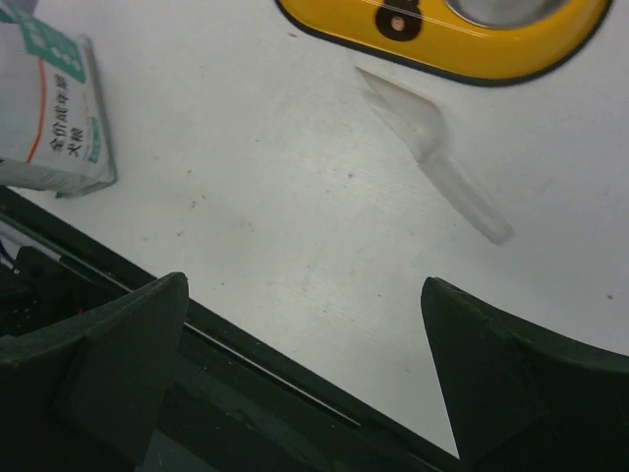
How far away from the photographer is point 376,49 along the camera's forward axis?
0.44 metres

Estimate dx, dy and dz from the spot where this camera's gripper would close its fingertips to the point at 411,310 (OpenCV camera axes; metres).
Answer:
(0.111, 0.064, 0.272)

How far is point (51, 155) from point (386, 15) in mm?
396

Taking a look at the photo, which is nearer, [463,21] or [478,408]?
[478,408]

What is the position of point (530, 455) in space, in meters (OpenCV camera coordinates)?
(0.045, 0.045, 0.078)

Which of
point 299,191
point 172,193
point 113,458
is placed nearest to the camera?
point 113,458

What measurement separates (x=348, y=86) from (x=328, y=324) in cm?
27.4

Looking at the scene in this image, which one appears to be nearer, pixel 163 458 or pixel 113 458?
pixel 113 458

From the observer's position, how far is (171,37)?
0.50 metres

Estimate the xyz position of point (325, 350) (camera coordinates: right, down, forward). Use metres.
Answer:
(0.015, 0.133, 0.443)

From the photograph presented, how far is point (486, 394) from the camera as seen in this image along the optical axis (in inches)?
3.78

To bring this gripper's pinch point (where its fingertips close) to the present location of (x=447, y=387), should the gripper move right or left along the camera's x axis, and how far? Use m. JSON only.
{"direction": "right", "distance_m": 0.046}

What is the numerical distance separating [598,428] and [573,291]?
0.39m

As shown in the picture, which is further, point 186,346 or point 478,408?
point 186,346

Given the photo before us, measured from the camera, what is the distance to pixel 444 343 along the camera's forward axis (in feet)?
0.41

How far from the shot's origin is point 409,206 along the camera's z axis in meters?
0.42

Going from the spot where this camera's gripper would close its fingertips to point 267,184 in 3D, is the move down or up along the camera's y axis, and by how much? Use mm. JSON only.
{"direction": "up", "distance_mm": 79}

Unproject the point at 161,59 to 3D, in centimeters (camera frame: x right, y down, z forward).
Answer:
(-19.9, -23.1, 50.6)

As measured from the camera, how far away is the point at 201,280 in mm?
484

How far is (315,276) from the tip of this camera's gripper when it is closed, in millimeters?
300

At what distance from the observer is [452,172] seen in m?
0.41

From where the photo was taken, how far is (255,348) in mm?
467

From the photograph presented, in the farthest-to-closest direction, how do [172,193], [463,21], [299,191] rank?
1. [172,193]
2. [299,191]
3. [463,21]

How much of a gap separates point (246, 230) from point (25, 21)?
0.33 m

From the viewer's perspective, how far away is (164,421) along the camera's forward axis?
48.9cm

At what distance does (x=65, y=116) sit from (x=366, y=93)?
1.137ft

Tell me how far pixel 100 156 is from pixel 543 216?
52.3 cm
